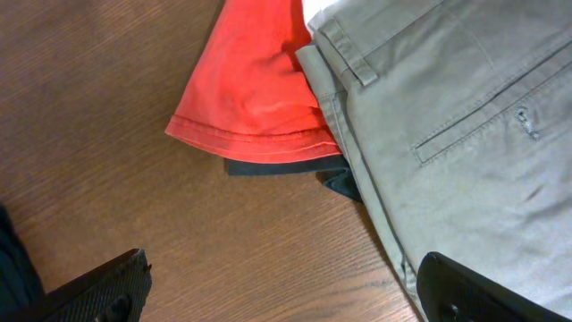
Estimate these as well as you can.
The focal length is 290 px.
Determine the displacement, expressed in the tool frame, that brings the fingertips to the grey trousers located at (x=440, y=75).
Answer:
10.1 cm to the right / 4.3 cm up / 12.1 cm forward
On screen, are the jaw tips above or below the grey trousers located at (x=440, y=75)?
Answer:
Below
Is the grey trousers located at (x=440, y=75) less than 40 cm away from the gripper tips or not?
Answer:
Yes
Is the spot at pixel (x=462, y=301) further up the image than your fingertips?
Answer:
No
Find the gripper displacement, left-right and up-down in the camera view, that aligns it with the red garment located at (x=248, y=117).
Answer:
2.7 cm to the left / 0.9 cm up
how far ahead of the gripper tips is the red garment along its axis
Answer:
14.1 cm
